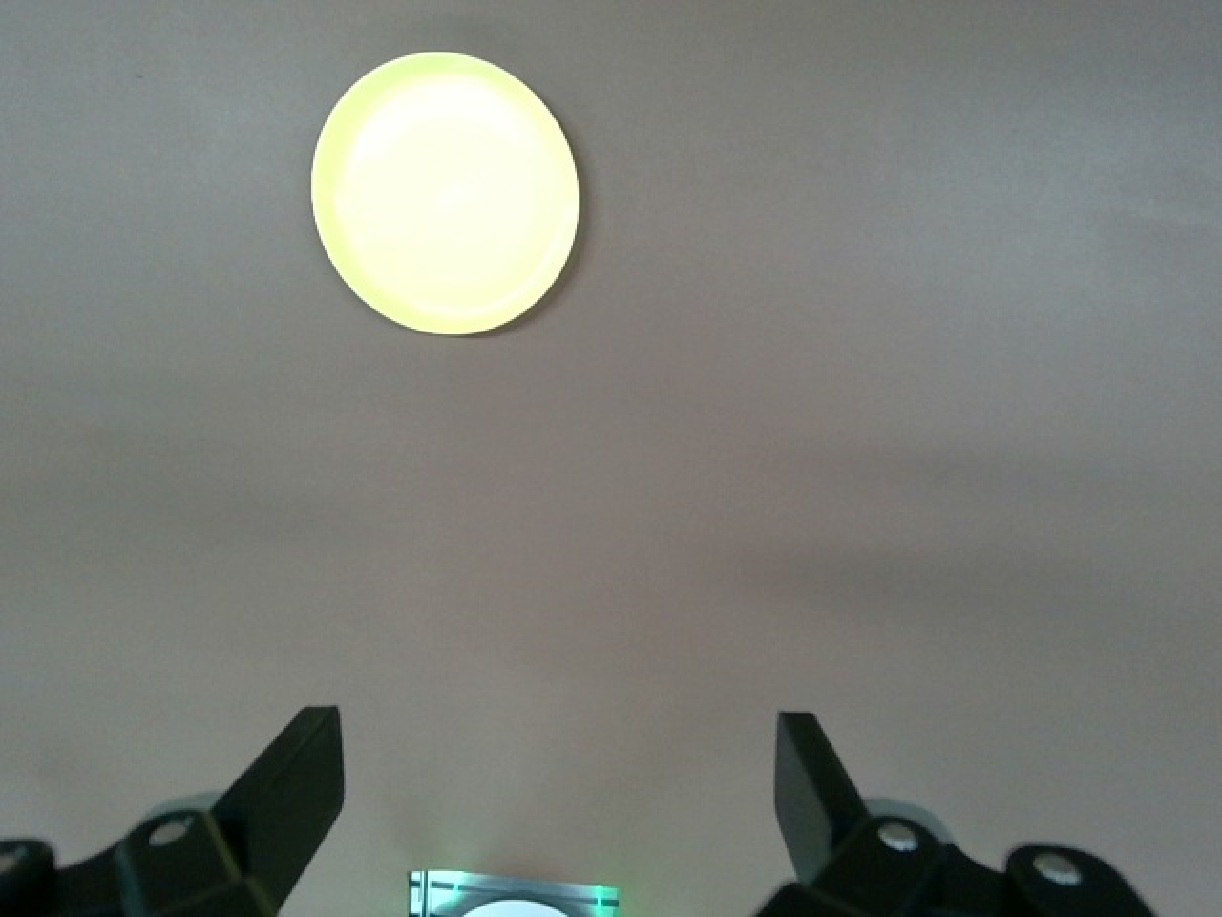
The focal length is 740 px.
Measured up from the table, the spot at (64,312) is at zero millimetres.
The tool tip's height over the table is four hundred six millimetres.
